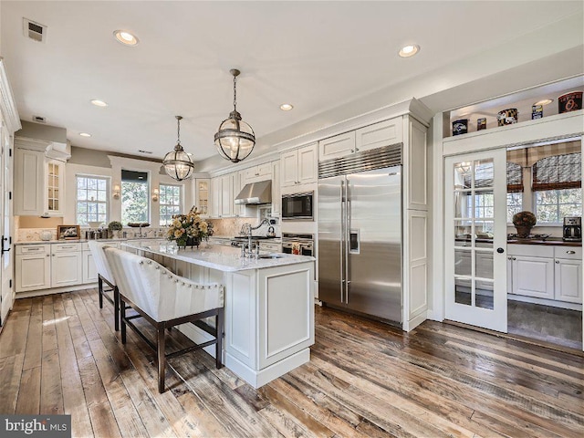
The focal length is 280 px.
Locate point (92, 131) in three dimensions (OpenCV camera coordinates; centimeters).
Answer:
(-356, -156, 493)

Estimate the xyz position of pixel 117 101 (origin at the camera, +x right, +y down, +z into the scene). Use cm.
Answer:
(-233, -156, 368)

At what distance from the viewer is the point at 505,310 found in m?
3.05

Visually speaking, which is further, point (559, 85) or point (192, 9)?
point (559, 85)

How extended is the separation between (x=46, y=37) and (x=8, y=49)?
521mm

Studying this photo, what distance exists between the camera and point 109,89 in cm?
334

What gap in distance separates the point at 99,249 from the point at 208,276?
1.66m

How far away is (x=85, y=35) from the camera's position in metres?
2.36

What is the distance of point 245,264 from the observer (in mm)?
2082

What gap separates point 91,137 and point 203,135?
218 centimetres

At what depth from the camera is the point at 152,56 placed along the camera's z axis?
2.66 metres

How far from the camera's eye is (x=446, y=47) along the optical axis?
256 centimetres

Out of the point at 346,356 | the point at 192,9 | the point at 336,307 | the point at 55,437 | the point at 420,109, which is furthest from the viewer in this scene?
the point at 336,307

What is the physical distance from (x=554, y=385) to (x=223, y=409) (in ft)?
8.09

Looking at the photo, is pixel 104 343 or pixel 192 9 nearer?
pixel 192 9

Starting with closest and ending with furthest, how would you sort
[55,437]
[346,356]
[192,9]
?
[55,437] → [192,9] → [346,356]

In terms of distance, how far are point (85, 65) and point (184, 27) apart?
133 cm

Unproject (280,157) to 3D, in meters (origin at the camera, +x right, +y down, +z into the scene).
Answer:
(-0.20, -1.05, 4.73)

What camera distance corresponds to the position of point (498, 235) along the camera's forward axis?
309cm

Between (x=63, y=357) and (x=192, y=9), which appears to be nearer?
(x=192, y=9)

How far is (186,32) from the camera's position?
7.65 feet

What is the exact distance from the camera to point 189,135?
5.14 meters

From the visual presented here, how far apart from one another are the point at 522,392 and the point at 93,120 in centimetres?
610
